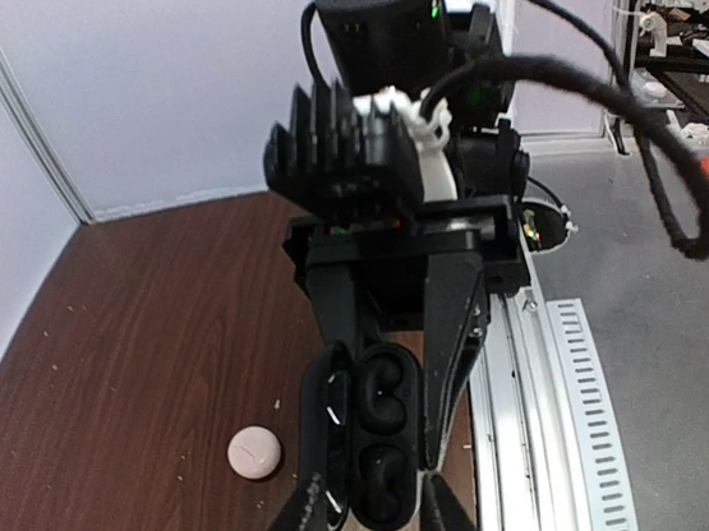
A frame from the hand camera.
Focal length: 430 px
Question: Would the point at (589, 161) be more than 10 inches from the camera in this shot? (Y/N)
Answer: Y

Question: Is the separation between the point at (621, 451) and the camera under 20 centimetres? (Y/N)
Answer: N

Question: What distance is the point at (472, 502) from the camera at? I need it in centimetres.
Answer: 29.8 centimetres

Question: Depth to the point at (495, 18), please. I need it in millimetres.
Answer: 243 millimetres

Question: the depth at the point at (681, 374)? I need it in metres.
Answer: 0.319 metres

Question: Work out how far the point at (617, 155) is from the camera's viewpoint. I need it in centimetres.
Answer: 55.8 centimetres

